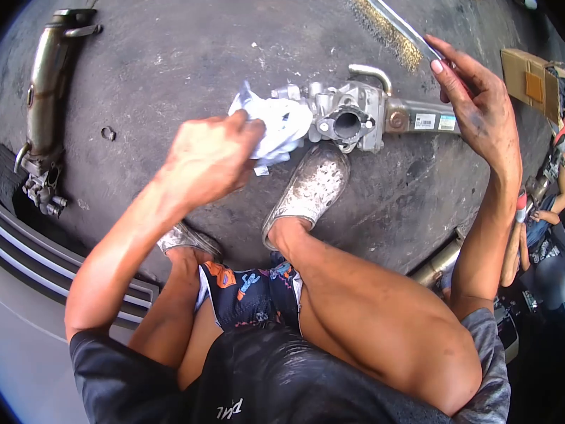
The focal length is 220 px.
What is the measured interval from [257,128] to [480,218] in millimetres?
297

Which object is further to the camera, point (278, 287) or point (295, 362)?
point (278, 287)

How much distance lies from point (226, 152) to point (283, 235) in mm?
252

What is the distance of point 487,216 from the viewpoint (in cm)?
17.3

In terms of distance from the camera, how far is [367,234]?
612 millimetres

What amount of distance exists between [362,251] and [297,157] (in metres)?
0.405

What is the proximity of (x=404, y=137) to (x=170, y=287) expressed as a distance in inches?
23.17

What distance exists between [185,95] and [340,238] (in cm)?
52.6

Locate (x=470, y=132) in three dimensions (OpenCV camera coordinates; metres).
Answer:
(0.179, -0.077, 0.136)

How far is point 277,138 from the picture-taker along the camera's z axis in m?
0.238

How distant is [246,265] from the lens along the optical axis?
0.652m

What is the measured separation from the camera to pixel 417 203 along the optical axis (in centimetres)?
54.8

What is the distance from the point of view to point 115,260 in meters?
0.176

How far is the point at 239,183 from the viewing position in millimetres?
237

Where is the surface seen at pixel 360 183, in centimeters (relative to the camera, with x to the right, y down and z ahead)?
(18.1, -6.8, 48.3)

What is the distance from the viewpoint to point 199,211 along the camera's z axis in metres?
0.492

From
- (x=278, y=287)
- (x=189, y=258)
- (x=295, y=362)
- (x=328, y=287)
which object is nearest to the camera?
(x=295, y=362)

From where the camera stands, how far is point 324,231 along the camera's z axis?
0.580 meters

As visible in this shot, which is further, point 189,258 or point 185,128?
point 189,258

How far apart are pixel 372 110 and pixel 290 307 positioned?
1.064ft

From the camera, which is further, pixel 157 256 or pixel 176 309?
pixel 157 256

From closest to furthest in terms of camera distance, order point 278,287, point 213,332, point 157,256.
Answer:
point 213,332 → point 278,287 → point 157,256

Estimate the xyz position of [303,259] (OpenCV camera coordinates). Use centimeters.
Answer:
(3.5, 8.0, 36.1)
